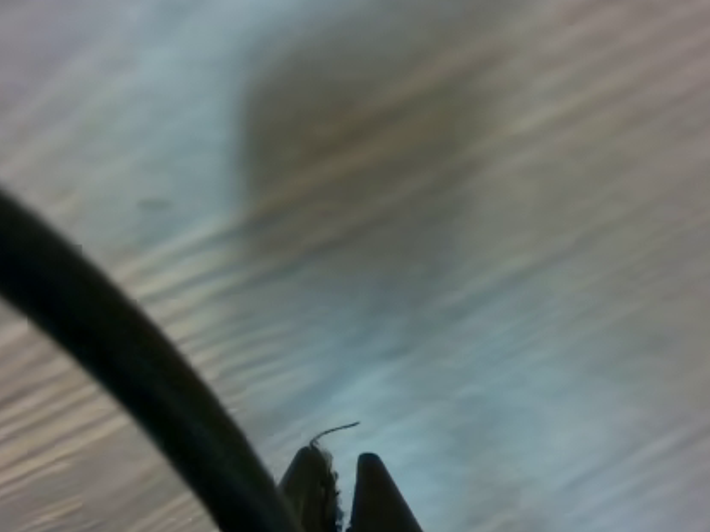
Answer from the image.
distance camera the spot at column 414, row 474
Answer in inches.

8.5 inches

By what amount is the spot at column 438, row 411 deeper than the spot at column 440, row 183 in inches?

1.2 inches

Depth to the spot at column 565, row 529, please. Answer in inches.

9.1 inches

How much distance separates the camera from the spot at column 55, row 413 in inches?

7.7 inches

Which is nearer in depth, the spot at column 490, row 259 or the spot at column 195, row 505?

the spot at column 490, row 259

